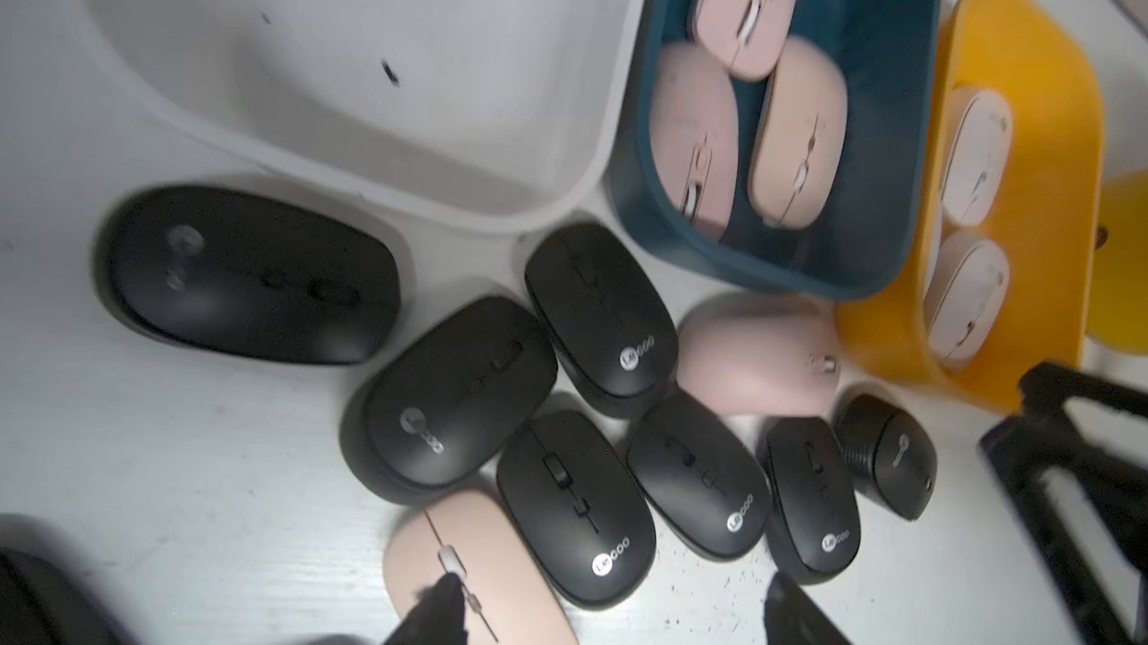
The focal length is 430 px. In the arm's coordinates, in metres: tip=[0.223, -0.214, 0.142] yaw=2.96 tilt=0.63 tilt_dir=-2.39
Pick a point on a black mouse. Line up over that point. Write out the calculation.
Black mouse: at (228, 270)
Spot straight below the gripper: (515, 471)
Offset right in the image ≈ -0.103 m
Offset up in the image ≈ 0.079 m
Image right, in the arm's axes = (cos(yaw), sin(yaw)) = (cos(2.96), sin(2.96)) = (-0.984, 0.181)
Image up, in the arm's axes = (-sin(yaw), cos(yaw)) = (-0.181, -0.984)
Move = offset right × image right + offset up × image up = -0.103 × (-0.984, 0.181) + 0.079 × (-0.181, -0.984) = (0.087, -0.096) m
New position = tip + move = (0.223, -0.214) + (0.087, -0.096) = (0.310, -0.310) m
Length of the move = √(0.087² + (-0.096)²) = 0.130 m
Lined up before the move (within 0.02 m)? 0.130 ≥ 0.02, so no
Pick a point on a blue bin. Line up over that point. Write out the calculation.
Blue bin: at (868, 17)
Spot straight below the gripper: (515, 471)
Offset right in the image ≈ 0.220 m
Offset up in the image ≈ 0.251 m
Image right, in the arm's axes = (cos(yaw), sin(yaw)) = (cos(2.96), sin(2.96)) = (-0.984, 0.181)
Image up, in the arm's axes = (-sin(yaw), cos(yaw)) = (-0.181, -0.984)
Move = offset right × image right + offset up × image up = 0.220 × (-0.984, 0.181) + 0.251 × (-0.181, -0.984) = (-0.262, -0.207) m
New position = tip + move = (0.223, -0.214) + (-0.262, -0.207) = (-0.039, -0.421) m
Length of the move = √((-0.262)² + (-0.207)²) = 0.334 m
Lined up before the move (within 0.02 m)? 0.334 ≥ 0.02, so no
